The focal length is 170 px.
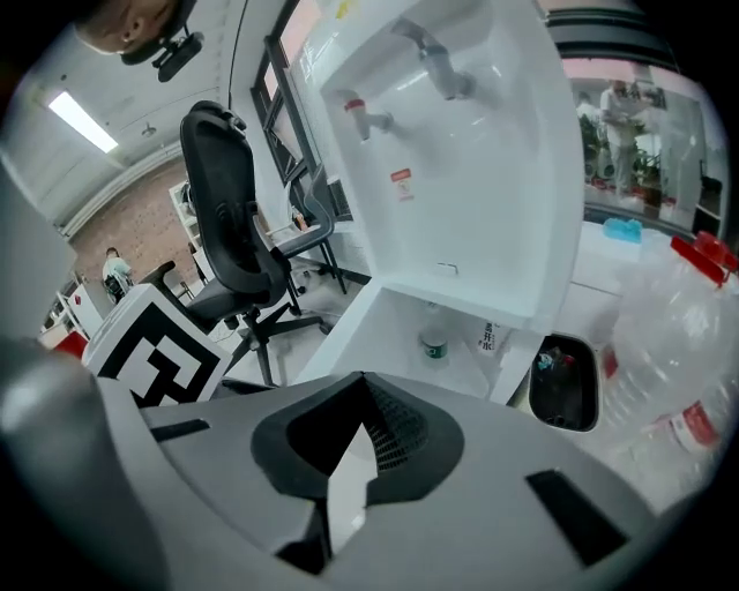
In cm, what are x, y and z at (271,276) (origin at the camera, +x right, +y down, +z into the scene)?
(-35.2, -5.0, 60.8)

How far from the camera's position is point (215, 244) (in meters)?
0.44

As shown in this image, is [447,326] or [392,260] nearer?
[392,260]

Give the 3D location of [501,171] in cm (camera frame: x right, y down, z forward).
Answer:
(13.0, -11.3, 12.2)

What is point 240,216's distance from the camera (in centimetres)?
53.8

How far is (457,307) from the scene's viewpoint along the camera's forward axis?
22.0 cm

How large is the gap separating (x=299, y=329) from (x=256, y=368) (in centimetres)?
32.2

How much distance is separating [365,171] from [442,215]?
0.14 m

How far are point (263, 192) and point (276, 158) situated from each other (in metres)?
0.49

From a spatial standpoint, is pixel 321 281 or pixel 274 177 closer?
pixel 321 281

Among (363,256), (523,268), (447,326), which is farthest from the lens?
(363,256)

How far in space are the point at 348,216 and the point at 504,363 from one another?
4.795 feet

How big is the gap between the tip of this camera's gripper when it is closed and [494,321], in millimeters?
183

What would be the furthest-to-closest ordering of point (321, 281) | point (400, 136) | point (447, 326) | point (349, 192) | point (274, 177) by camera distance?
point (274, 177) > point (321, 281) > point (447, 326) > point (349, 192) > point (400, 136)

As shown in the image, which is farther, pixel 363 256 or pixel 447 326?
pixel 363 256

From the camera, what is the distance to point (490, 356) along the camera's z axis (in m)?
0.36

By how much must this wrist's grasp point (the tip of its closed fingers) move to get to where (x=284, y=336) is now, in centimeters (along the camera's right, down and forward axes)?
(-47.3, 22.3, 85.3)

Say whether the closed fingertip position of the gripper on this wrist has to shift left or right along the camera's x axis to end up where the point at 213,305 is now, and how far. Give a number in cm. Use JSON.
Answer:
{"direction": "left", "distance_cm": 50.0}

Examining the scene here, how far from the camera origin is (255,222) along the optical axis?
0.59 meters

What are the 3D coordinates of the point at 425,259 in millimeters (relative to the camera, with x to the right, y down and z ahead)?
(92, -48, 259)

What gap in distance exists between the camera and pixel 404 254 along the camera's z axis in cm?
28.6

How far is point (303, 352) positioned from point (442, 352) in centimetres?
66.2

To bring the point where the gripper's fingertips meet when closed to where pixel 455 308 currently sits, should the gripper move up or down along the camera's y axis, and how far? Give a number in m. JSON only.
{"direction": "up", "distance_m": 0.027}

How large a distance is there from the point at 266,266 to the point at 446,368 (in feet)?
2.26

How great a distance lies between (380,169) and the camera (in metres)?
0.22

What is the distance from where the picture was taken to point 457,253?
8.39 inches

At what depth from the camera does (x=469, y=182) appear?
0.15 metres
